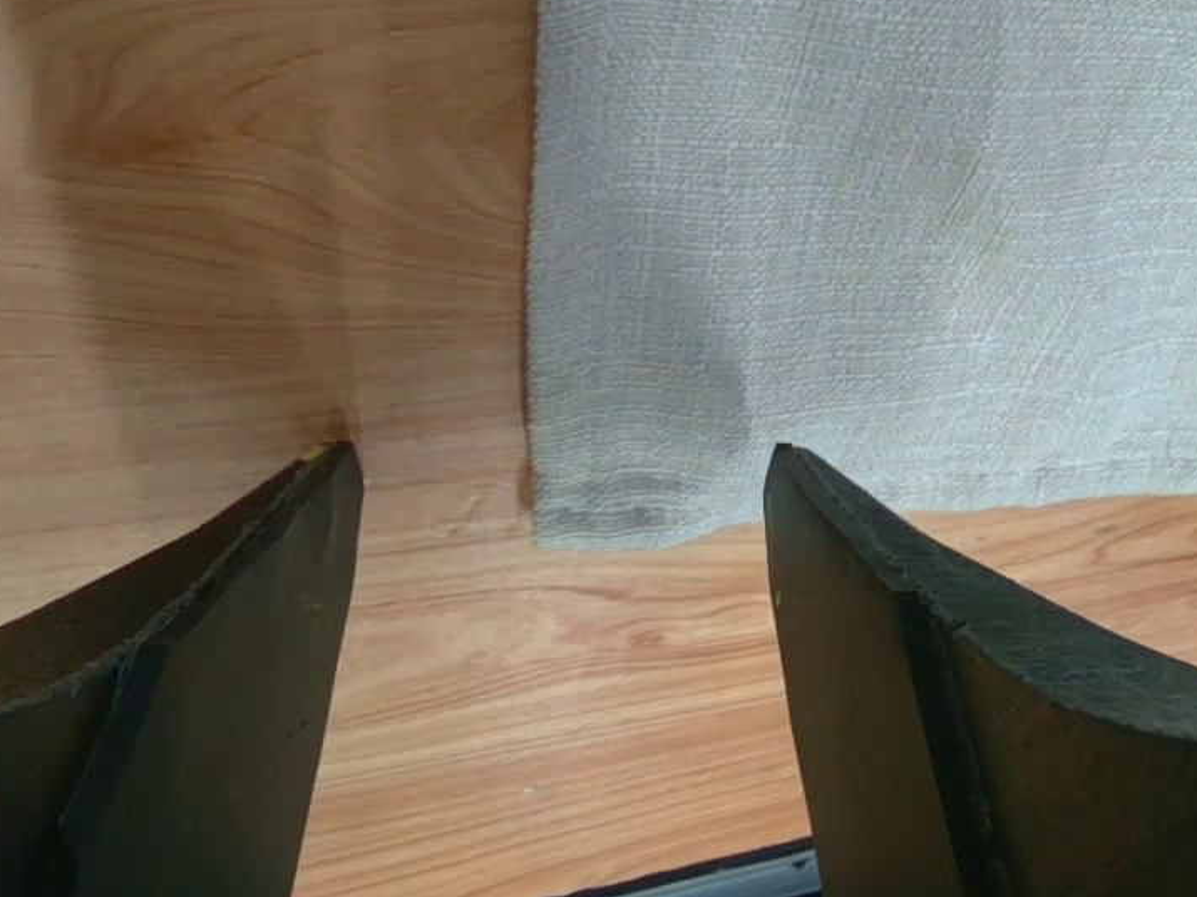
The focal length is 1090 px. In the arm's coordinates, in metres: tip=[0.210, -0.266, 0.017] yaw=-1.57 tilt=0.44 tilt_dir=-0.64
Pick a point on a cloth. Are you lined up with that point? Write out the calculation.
Cloth: pixel (1082, 41)
Going straight down, the gripper lands at: (541, 426)
Offset right in the image ≈ 0.076 m
Offset up in the image ≈ 0.053 m
Image right, in the arm's axes = (cos(yaw), sin(yaw)) = (cos(-1.57), sin(-1.57)) = (0.001, -1.000)
Image up, in the arm's axes = (-sin(yaw), cos(yaw)) = (1.000, 0.001)
Move = offset right × image right + offset up × image up = 0.076 × (0.001, -1.000) + 0.053 × (1.000, 0.001) = (0.053, -0.076) m
New position = tip + move = (0.210, -0.266) + (0.053, -0.076) = (0.263, -0.342) m
Length of the move = √(0.053² + (-0.076)²) = 0.093 m
Lined up (within 0.02 m)? 0.093 ≥ 0.02, so no
